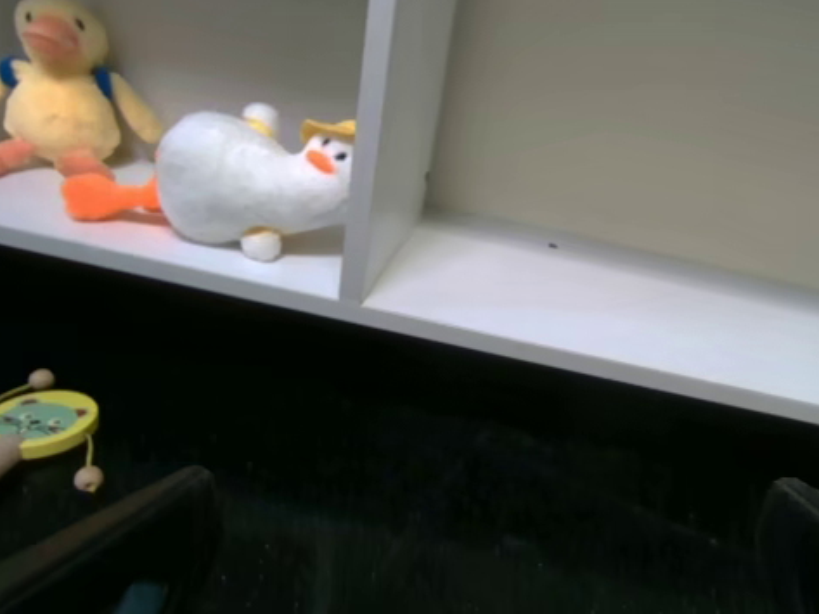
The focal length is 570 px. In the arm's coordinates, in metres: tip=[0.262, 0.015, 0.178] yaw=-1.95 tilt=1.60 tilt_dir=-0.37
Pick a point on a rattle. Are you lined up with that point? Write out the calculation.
Rattle: pixel (37, 424)
Going straight down, the gripper lands: below the image
Error right in the image: about -0.208 m
Error up in the image: about 0.147 m
Image right, in the arm's axes = (cos(yaw), sin(yaw)) = (cos(-1.95), sin(-1.95)) = (-0.370, -0.929)
Image up, in the arm's axes = (-sin(yaw), cos(yaw)) = (0.929, -0.370)
Move = error right * image right + error up * image up = -0.208 * (-0.370, -0.929) + 0.147 * (0.929, -0.370) = (0.214, 0.139) m
New position = tip + move = (0.262, 0.015) + (0.214, 0.139) = (0.476, 0.154) m
Distance to move = sqrt(0.214^2 + 0.139^2) = 0.255 m
Lined up (within 0.02 m)? 0.255 >= 0.02, so no
